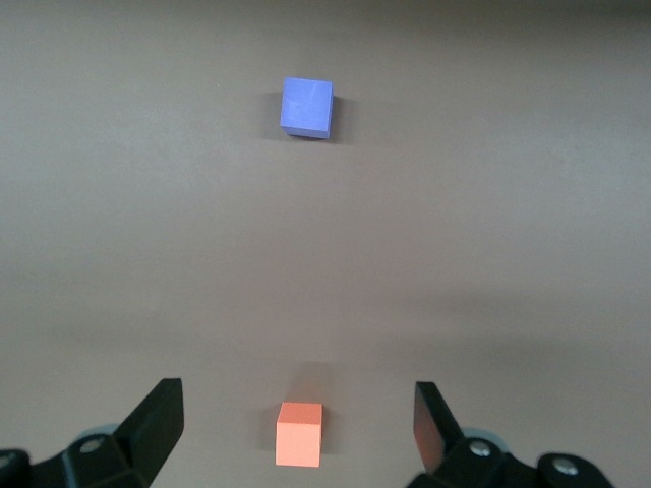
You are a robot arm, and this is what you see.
- A curtain is raised over the photo from its bottom edge. Which of the purple block at x=307, y=107 or the orange block at x=299, y=435 gets covered first?
- the orange block
- A curtain is lowered over the photo from its top edge. Which of the purple block at x=307, y=107 or the orange block at x=299, y=435 gets covered first?
- the purple block
